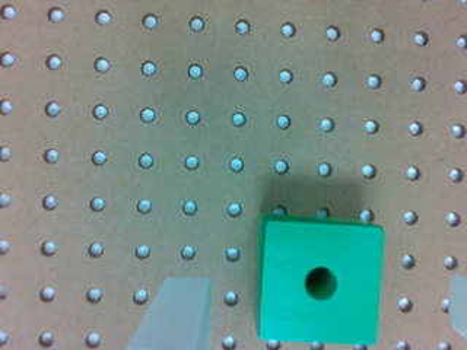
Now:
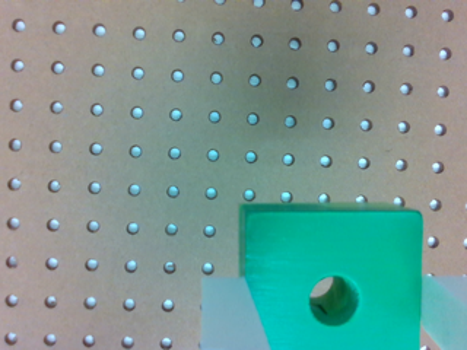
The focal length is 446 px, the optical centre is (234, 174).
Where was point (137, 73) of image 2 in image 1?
[148, 69]
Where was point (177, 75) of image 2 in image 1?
[194, 70]
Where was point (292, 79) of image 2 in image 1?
[330, 75]
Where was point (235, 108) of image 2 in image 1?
[263, 109]
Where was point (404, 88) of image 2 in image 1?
[459, 85]
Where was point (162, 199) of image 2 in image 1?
[177, 216]
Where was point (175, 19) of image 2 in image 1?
[193, 5]
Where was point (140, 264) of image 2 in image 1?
[152, 294]
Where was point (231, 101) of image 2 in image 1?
[258, 101]
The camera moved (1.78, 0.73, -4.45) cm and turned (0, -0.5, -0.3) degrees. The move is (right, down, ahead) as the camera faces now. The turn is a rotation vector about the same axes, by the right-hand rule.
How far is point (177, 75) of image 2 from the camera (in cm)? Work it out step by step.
Same point in image 1: (194, 70)
Lens distortion: small
With the camera's turn undone = (194, 70) rotated by (0, 0.5, 0.3) degrees = (198, 70)
Parallax in x = 198 - 177 = 21 px
Pixels from centre = 198 - 234 = -36 px
Depth = (focal length * move right - pixels from centre * move ahead) / parallax = (446 * 1.78 - (-36) * (-4.45)) / 21 = (793.88 - 160.2) / 21 = 633.68 / 21 = 30.2 cm
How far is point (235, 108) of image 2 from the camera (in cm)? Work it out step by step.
Same point in image 1: (263, 109)
Lens distortion: small
With the camera's turn undone = (263, 109) rotated by (0, 0.5, 0.3) degrees = (267, 109)
Parallax in x = 267 - 235 = 32 px
Pixels from centre = 267 - 234 = 33 px
Depth = (focal length * move right - pixels from centre * move ahead) / parallax = (446 * 1.78 - 33 * (-4.45)) / 32 = (793.88 - (-146.85)) / 32 = 940.73 / 32 = 29.4 cm
